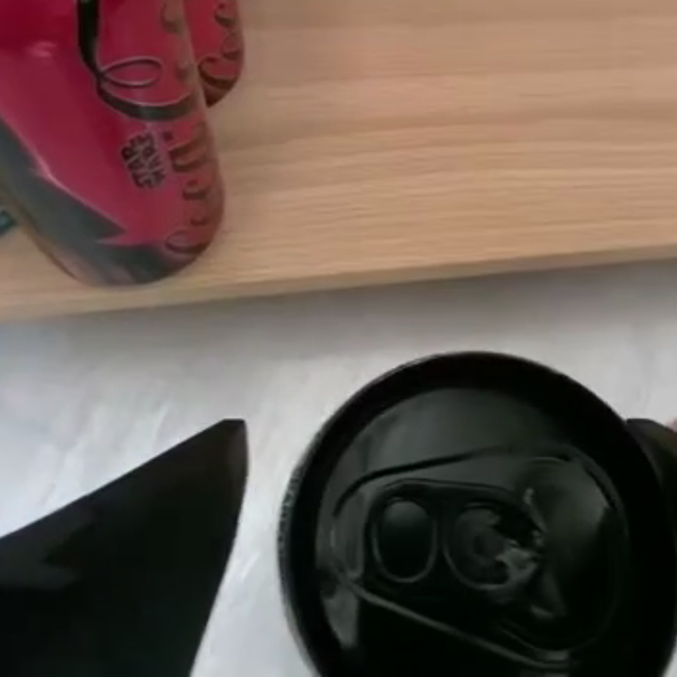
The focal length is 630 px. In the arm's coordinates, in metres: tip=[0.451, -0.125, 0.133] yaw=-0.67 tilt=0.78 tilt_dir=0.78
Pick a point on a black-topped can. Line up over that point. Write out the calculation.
Black-topped can: at (479, 514)
Where the gripper would land: (427, 444)
Error right in the image ≈ 0.003 m
Error up in the image ≈ -0.015 m
Image right, in the arm's axes = (cos(yaw), sin(yaw)) = (cos(-0.67), sin(-0.67)) = (0.784, -0.621)
Image up, in the arm's axes = (-sin(yaw), cos(yaw)) = (0.621, 0.784)
Move = error right × image right + error up × image up = 0.003 × (0.784, -0.621) + (-0.015) × (0.621, 0.784) = (-0.007, -0.014) m
New position = tip + move = (0.451, -0.125) + (-0.007, -0.014) = (0.444, -0.139) m
Length of the move = √((-0.007)² + (-0.014)²) = 0.016 m
Already lined up (within 0.02 m)? 0.016 < 0.02, so yes
